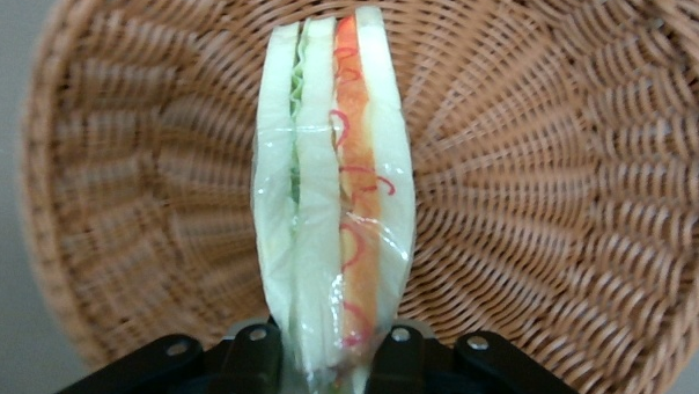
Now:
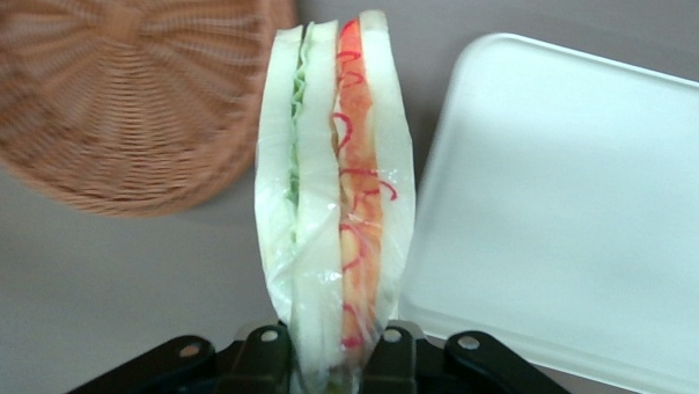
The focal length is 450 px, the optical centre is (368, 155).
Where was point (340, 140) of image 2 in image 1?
moved
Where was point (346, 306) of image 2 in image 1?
moved
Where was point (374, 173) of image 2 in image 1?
moved
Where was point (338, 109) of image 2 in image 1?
moved
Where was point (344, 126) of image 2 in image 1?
moved
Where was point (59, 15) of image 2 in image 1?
hidden
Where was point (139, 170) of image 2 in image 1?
out of view
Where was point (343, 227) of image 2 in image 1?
moved
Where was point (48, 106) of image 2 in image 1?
[187, 251]
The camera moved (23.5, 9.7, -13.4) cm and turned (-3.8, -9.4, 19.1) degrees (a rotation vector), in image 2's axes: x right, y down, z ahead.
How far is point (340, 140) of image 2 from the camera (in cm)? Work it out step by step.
In image 1: it moved, so can't triangulate
Estimated depth ≈ 14.4 cm
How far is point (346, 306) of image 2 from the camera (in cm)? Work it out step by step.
In image 1: it moved, so can't triangulate
Estimated depth ≈ 11.8 cm
